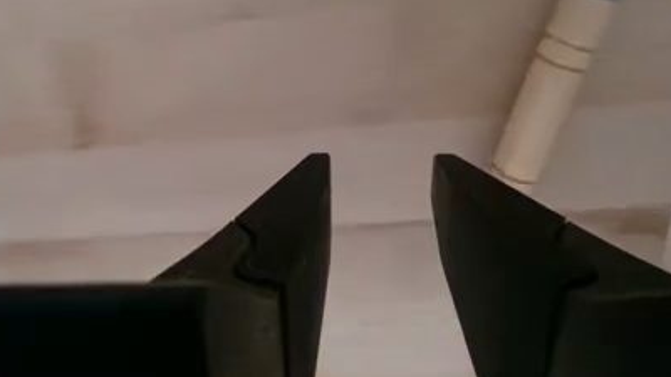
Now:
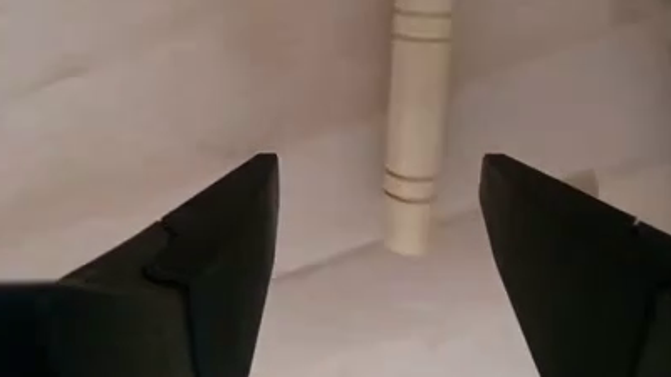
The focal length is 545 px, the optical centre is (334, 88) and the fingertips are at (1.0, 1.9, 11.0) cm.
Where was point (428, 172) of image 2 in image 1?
[530, 177]
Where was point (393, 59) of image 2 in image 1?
[529, 73]
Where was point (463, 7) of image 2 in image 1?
[604, 41]
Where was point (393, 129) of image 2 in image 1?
[509, 134]
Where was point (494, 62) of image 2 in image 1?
[616, 96]
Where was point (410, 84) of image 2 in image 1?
[537, 101]
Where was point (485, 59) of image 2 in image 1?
[610, 91]
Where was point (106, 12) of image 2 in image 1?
out of view
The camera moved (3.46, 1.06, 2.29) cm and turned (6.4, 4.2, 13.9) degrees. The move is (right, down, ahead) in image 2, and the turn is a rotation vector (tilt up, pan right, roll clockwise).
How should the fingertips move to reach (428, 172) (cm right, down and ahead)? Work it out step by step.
Same point in image 1: (530, 177)
Lens distortion: small
Corrected for the turn = (530, 177) rotated by (-6.4, -4.2, -13.9) degrees = (512, 192)
Shift in x = 512 - 428 = 84 px
Pixels from centre = 512 - 334 = 178 px
Depth = (focal length * move right - pixels from centre * move ahead) / shift = (545 * 3.46 - 178 * 2.29) / 84 = (1885.7 - 407.62) / 84 = 1478.08 / 84 = 17.6 cm
Right of the camera = (x - centre x) * depth / focal length = (428 - 334) * 17.6 / 545 = 3.0 cm
Down from the camera = (y - centre y) * depth / focal length = (172 - 88) * 17.6 / 545 = 2.7 cm
Offset = (right, down, depth) - fingertips = (3.0, 2.7, 17.6) - (1.0, 1.9, 11.0) = (2.0, 0.8, 6.6) cm
Would closing now pinch that exact spot? no
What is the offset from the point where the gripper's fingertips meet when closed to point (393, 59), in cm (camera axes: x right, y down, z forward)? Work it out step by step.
Same point in image 1: (529, 73)
Lens distortion: small
Corrected for the turn = (529, 73) rotated by (-6.4, -4.2, -13.9) degrees = (483, 92)
Shift in x = 483 - 393 = 90 px
Pixels from centre = 483 - 334 = 149 px
Depth = (focal length * move right - pixels from centre * move ahead) / shift = (545 * 3.46 - 149 * 2.29) / 90 = (1885.7 - 341.21) / 90 = 1544.49 / 90 = 17.2 cm
Right of the camera = (x - centre x) * depth / focal length = (393 - 334) * 17.2 / 545 = 1.9 cm
Down from the camera = (y - centre y) * depth / focal length = (59 - 88) * 17.2 / 545 = -0.9 cm
Offset = (right, down, depth) - fingertips = (1.9, -0.9, 17.2) - (1.0, 1.9, 11.0) = (0.9, -2.8, 6.2) cm
Would closing now pinch that exact spot? no
